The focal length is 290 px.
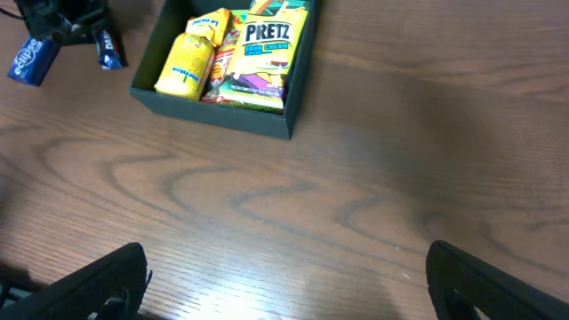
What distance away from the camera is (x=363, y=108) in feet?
1.31

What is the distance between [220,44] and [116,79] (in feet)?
0.58

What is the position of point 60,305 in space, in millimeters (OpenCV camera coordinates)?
(-50, 33, 65)

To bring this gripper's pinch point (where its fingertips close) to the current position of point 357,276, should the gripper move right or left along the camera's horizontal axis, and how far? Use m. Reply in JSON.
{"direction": "right", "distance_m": 0.091}

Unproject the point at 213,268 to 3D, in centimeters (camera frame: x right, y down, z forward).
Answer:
(-8.5, 13.7, 35.9)

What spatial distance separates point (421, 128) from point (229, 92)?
0.841ft

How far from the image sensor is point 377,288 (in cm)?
34.0

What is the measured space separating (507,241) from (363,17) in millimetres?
360

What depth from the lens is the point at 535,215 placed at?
0.35 meters

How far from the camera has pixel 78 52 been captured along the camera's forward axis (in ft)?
1.50

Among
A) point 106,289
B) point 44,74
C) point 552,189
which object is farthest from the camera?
point 44,74

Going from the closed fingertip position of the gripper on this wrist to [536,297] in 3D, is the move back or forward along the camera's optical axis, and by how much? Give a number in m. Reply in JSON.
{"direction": "back", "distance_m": 0.034}

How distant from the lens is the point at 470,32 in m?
0.42

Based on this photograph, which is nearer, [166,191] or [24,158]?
[166,191]

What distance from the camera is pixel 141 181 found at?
1.296ft

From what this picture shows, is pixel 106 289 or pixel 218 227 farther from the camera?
pixel 218 227

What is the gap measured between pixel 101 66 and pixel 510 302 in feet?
1.77

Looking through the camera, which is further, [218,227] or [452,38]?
[452,38]

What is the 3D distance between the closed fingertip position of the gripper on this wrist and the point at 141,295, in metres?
0.05

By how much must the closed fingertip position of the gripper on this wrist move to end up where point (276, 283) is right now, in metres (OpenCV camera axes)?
(-0.007, 0.116, 0.255)

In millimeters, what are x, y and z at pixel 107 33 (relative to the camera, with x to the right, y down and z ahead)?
(-264, -189, 431)

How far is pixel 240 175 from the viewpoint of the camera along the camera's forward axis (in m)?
0.39

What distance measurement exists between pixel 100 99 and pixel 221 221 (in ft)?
0.88

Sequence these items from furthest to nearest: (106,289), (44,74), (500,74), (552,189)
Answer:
(44,74) > (500,74) > (552,189) > (106,289)

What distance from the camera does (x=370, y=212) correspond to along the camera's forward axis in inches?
14.30

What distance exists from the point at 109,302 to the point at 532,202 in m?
0.45

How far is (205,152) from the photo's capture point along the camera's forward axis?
399 millimetres
